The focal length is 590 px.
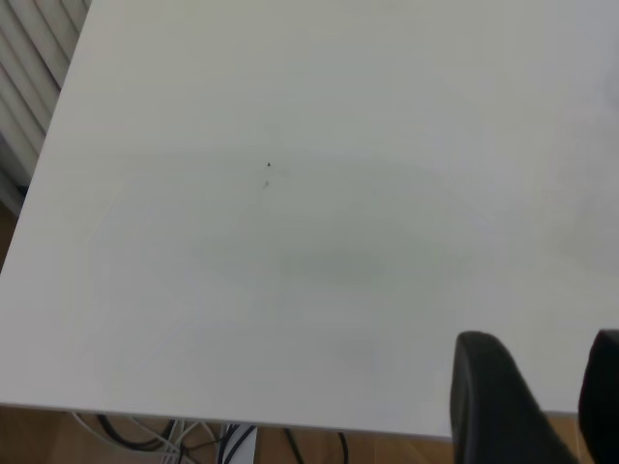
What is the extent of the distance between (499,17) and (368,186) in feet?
0.83

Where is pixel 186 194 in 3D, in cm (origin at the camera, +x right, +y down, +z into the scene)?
(-11.6, -4.0, 53.0)

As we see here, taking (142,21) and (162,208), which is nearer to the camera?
(162,208)

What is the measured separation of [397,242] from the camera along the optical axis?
0.51 m

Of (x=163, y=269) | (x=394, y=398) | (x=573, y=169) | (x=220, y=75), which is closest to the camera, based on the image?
(x=394, y=398)

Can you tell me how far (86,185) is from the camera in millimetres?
536

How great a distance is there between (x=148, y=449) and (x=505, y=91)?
0.81 metres

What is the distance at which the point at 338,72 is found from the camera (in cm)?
59.5

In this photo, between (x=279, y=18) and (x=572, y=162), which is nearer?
(x=572, y=162)

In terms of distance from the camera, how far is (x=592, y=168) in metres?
0.54

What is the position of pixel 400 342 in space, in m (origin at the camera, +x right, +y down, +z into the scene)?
(0.066, 0.081, 0.465)

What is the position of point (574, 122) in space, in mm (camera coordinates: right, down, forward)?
(242, -110, 562)

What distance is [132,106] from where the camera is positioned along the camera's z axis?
0.58 metres

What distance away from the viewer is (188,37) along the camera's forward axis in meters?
0.62

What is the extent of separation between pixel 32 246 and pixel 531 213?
42.9 cm

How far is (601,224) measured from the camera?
0.51 meters

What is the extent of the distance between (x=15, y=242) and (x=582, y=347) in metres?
0.47

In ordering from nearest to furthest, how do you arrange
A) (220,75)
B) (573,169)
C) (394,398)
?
(394,398)
(573,169)
(220,75)

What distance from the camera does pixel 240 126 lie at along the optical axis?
1.854 ft

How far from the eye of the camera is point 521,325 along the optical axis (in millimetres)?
471

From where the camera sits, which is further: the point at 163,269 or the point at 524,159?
the point at 524,159

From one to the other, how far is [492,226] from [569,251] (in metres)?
0.07

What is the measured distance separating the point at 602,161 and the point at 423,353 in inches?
9.85
